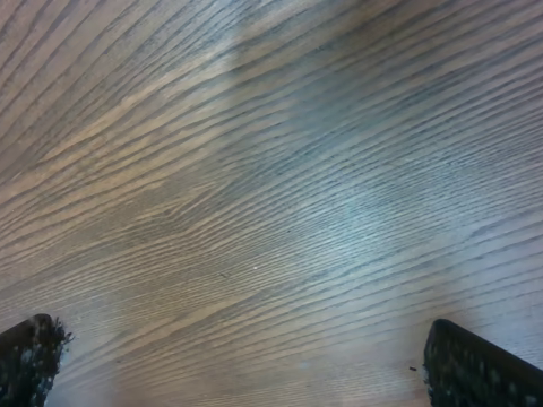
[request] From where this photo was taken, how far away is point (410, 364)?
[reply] 300 millimeters
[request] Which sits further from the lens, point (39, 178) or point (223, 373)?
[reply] point (223, 373)
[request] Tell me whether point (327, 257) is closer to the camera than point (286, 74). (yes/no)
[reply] no
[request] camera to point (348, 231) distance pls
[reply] 236 millimeters
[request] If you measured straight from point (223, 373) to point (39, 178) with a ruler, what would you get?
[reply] 240 millimeters
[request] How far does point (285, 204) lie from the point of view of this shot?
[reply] 231 millimeters
